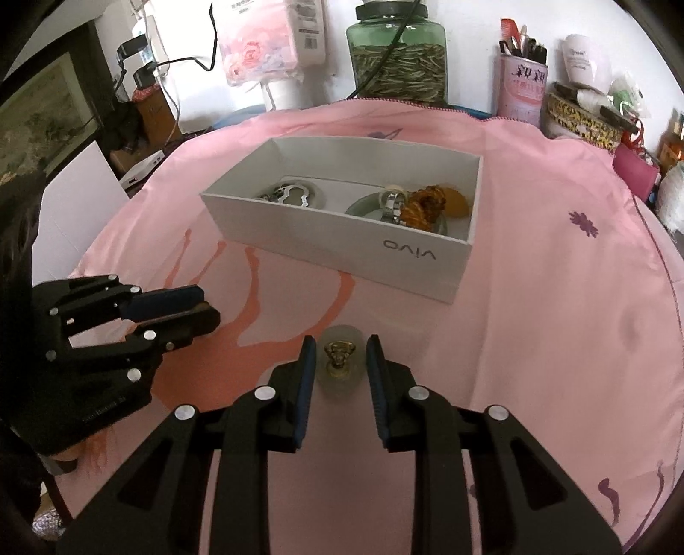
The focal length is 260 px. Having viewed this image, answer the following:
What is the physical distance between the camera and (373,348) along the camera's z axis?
109 millimetres

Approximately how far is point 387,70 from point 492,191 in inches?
7.07

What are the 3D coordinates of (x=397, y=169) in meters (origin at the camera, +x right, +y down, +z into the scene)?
(0.044, -0.084, 0.187)

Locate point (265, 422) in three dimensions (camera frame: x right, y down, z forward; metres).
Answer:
(-0.022, 0.043, 0.068)

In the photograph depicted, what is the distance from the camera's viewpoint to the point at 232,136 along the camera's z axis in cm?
33.0

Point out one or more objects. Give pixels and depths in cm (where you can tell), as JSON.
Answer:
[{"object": "white panel", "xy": [77, 196]}, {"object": "pale disc", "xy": [339, 386], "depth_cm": 12.0}, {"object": "silver ring", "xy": [391, 203]}, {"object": "small brass charm", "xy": [339, 356], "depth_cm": 12.7}]

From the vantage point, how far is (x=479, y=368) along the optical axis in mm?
111

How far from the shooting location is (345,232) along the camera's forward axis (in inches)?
5.16

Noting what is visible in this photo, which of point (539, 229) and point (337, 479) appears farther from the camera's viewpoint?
point (539, 229)

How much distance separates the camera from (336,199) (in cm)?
20.7

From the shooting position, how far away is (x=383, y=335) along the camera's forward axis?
133 mm

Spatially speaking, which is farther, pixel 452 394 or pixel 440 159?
pixel 440 159

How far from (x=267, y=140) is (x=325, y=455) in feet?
0.80

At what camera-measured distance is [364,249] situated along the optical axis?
135 mm

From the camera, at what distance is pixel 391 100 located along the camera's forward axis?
0.23 meters

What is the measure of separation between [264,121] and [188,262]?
0.755 ft

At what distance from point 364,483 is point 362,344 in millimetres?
71

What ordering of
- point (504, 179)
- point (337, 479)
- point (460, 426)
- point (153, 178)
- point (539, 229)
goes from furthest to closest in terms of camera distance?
point (153, 178) → point (504, 179) → point (539, 229) → point (337, 479) → point (460, 426)
